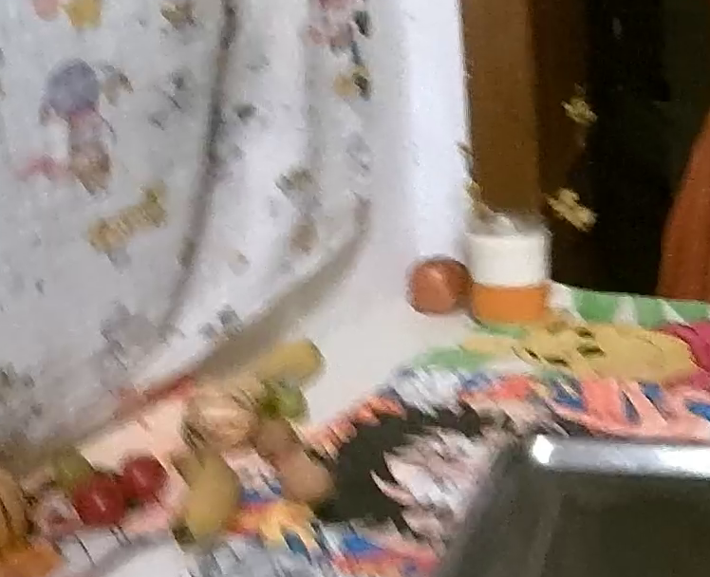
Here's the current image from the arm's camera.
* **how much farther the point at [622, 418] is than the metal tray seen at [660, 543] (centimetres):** 14.0
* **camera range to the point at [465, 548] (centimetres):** 33.1
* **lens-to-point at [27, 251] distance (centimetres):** 40.1
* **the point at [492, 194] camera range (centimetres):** 77.2
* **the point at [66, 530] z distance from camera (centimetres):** 38.4
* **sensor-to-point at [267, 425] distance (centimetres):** 46.8
